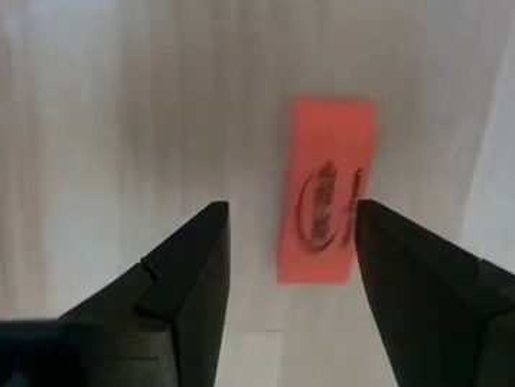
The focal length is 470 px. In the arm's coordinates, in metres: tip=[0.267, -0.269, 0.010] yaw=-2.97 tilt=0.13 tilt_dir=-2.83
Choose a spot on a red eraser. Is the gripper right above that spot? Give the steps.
Red eraser: at (326, 191)
Spot straight below the gripper: (277, 188)
Offset right in the picture ≈ 0.013 m
Offset up in the picture ≈ -0.001 m
Picture right, in the arm's axes = (cos(yaw), sin(yaw)) = (cos(-2.97), sin(-2.97)) = (-0.985, -0.171)
Picture up, in the arm's axes = (-sin(yaw), cos(yaw)) = (0.171, -0.985)
Move = offset right × picture right + offset up × picture up = 0.013 × (-0.985, -0.171) + (-0.001) × (0.171, -0.985) = (-0.013, -0.001) m
Target = tip + move = (0.267, -0.269) + (-0.013, -0.001) = (0.254, -0.270) m
Length of the move = √((-0.013)² + (-0.001)²) = 0.013 m
Lined up (within 0.02 m)? 0.013 < 0.02, so yes
